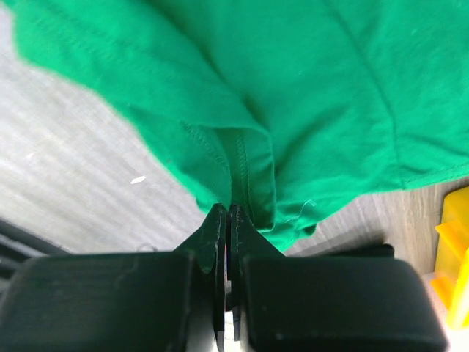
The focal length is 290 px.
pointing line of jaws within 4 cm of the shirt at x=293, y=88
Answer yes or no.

no

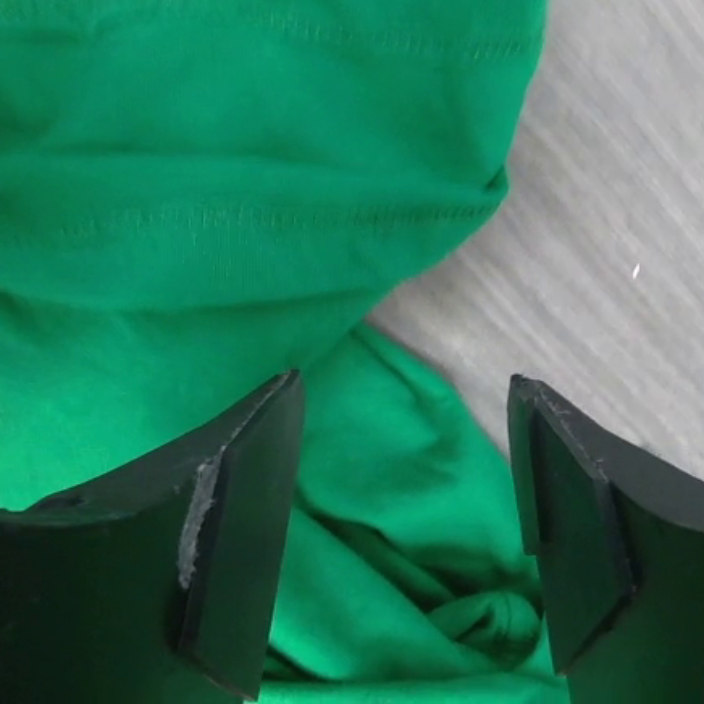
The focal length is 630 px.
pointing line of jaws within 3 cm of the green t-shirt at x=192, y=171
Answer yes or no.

no

